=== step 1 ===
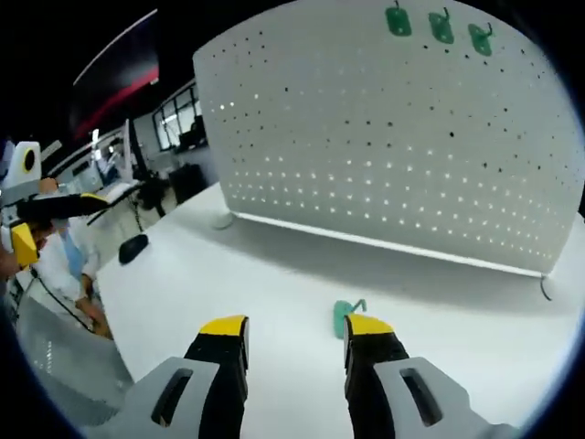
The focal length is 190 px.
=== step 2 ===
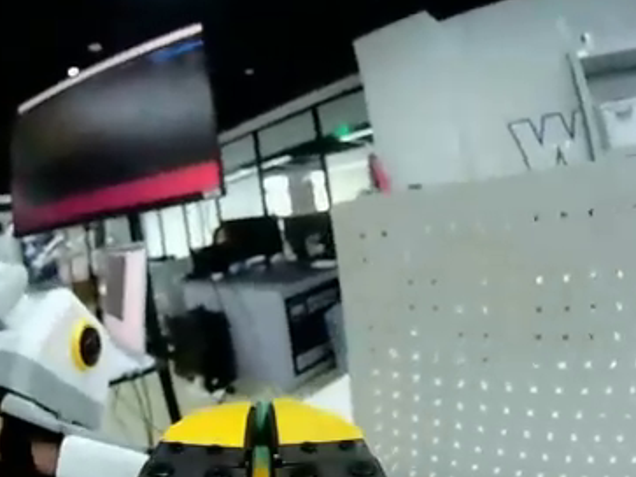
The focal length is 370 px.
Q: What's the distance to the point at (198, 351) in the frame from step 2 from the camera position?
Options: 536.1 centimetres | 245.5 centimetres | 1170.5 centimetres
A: 245.5 centimetres
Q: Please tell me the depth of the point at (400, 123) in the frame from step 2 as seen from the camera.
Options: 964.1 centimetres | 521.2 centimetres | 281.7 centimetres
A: 281.7 centimetres
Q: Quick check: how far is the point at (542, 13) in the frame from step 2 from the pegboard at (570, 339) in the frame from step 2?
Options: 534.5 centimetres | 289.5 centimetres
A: 289.5 centimetres
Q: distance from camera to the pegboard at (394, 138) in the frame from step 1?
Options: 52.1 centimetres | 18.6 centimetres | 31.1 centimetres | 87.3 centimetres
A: 18.6 centimetres
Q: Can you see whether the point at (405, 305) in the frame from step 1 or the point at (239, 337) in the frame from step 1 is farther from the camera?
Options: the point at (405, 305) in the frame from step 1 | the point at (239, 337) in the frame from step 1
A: the point at (405, 305) in the frame from step 1
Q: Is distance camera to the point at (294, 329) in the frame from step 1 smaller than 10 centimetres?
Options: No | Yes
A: No
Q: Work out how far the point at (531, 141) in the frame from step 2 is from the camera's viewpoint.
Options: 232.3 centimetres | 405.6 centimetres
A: 232.3 centimetres
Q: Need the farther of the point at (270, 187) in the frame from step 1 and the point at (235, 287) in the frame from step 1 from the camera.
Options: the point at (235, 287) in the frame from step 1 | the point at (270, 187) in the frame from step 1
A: the point at (270, 187) in the frame from step 1
